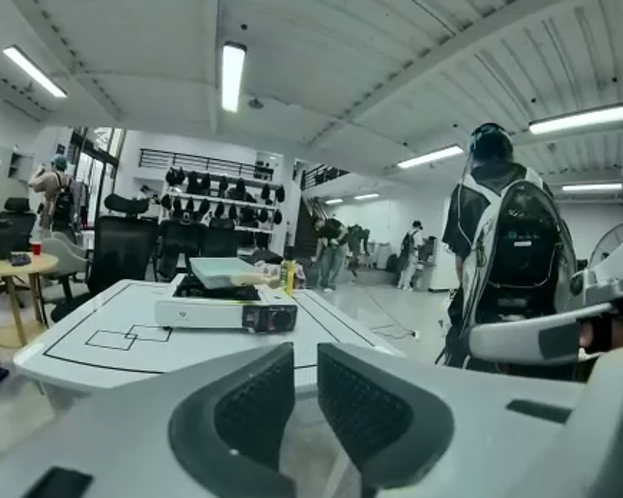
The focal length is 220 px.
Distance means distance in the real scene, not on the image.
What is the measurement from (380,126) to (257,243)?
8.771ft

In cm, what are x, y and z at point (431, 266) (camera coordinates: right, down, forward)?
(269.5, 41.5, 452.6)

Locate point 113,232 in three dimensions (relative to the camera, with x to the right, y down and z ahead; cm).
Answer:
(-133.1, -10.0, 114.6)

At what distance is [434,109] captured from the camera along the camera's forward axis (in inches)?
88.95

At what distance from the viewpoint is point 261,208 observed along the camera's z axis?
339.1cm

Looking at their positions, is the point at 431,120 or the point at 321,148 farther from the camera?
the point at 321,148

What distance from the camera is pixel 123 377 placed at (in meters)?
0.246

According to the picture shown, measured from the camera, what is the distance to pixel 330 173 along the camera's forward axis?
16.105 ft

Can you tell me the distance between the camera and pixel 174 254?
2076 mm

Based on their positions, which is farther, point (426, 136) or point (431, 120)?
point (426, 136)

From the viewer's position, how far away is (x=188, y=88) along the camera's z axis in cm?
218.4

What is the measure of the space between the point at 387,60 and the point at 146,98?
10.807 ft

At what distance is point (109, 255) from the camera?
111.8 centimetres

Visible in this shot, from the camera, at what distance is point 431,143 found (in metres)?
3.172

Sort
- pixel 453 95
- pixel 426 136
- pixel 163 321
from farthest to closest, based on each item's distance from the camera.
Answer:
pixel 426 136, pixel 453 95, pixel 163 321

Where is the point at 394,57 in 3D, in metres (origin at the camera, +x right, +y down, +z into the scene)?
(0.826, -1.847, 1.605)

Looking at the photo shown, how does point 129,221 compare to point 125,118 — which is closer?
point 129,221

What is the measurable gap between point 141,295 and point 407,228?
498.3cm

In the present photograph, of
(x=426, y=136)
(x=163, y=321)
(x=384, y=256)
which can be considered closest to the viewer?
(x=163, y=321)

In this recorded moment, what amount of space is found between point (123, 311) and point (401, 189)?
17.113ft

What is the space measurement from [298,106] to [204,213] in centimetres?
204.3

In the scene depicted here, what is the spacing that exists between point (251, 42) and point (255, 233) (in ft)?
8.457

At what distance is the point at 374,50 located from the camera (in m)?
1.562
